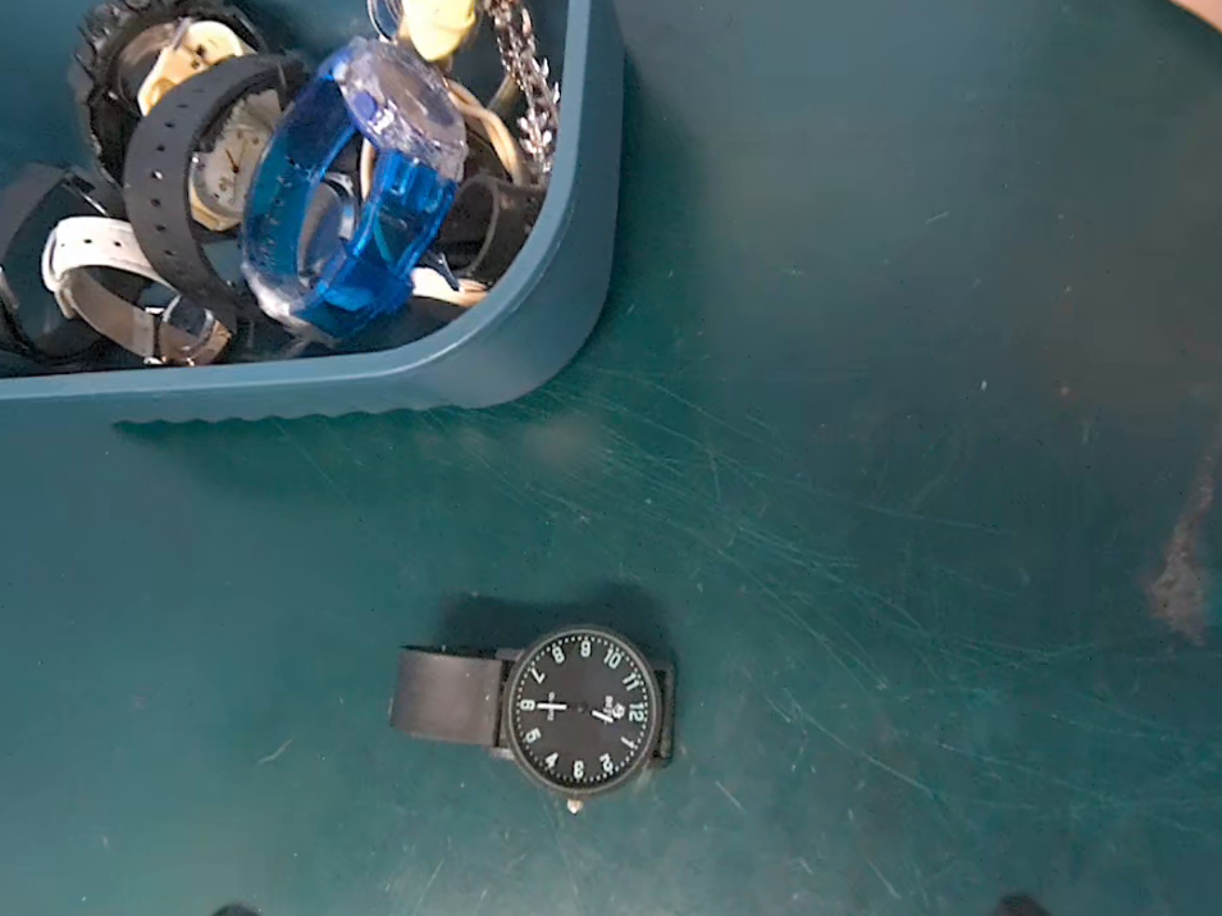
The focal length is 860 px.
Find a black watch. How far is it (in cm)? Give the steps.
Position in the image: (564, 705)
Endpoints: (445, 652), (669, 757)
Apparent size = sqrt((669 - 445)^2 + (757 - 652)^2) = 247 px
Actual size: about 6.4 cm
Depth = focal length * actual size / apparent size = 860 * 6.4 / 247 = 22.3 cm
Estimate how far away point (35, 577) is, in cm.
30.8
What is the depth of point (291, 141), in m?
0.243
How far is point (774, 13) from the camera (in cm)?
27.0
